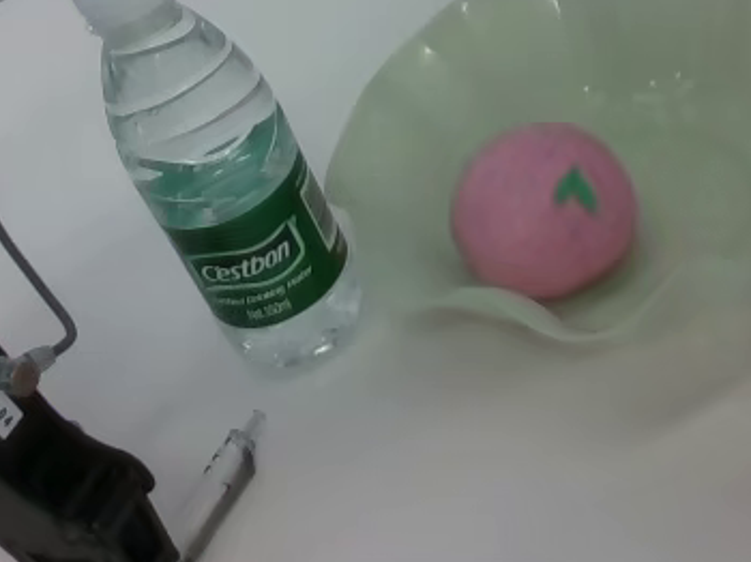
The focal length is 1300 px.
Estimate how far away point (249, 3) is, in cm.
75.4
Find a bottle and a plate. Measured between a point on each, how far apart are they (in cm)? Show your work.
Bottle: at (217, 181), depth ≈ 45.0 cm
Plate: at (700, 78), depth ≈ 54.1 cm
Difference across the image ≈ 19.4 cm
Depth difference = 54.1 − 45.0 = 9.1 cm
Distance = √(difference across the image² + depth difference²) = √(19.4² + 9.1²) = 21.4 cm
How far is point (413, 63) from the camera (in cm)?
54.6
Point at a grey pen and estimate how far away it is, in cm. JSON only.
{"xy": [217, 485], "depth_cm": 46.1}
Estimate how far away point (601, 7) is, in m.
0.556
